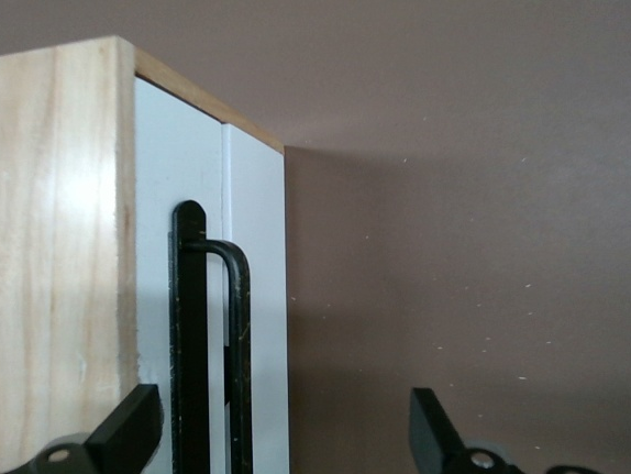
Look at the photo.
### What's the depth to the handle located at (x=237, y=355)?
Close to 21.0 centimeters.

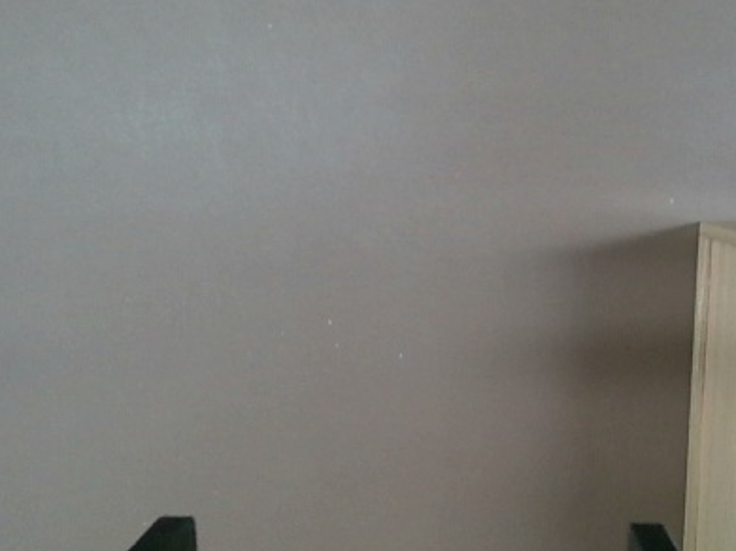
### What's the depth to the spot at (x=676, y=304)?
Close to 58.9 centimeters.

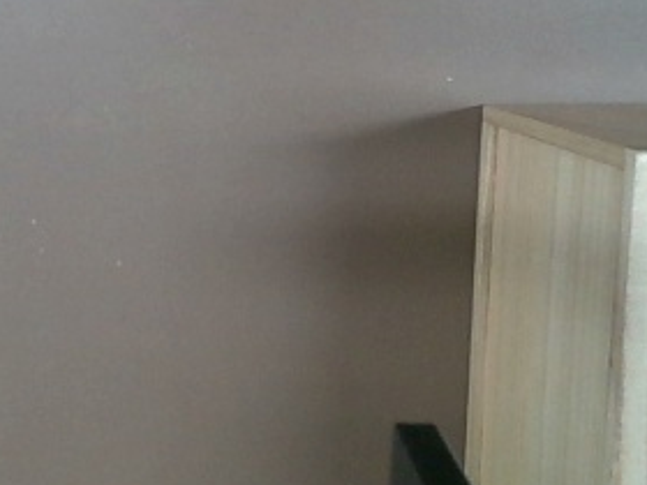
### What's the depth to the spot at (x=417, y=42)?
Close to 61.3 centimeters.

